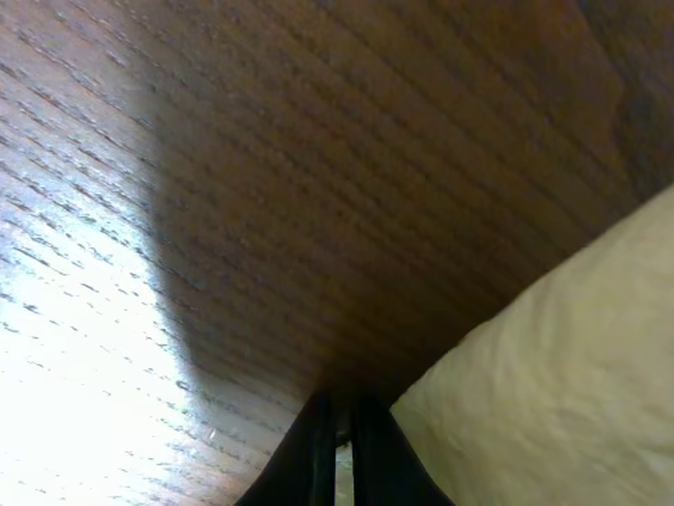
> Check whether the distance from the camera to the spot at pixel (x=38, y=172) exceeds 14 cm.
No.
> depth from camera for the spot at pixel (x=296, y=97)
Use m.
0.071 m.
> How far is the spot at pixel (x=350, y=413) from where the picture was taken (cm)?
9.7 cm.
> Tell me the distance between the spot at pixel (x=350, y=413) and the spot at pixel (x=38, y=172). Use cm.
7.2 cm.
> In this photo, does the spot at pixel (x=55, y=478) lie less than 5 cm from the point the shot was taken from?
No.
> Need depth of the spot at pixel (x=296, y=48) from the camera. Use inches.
2.7 in.
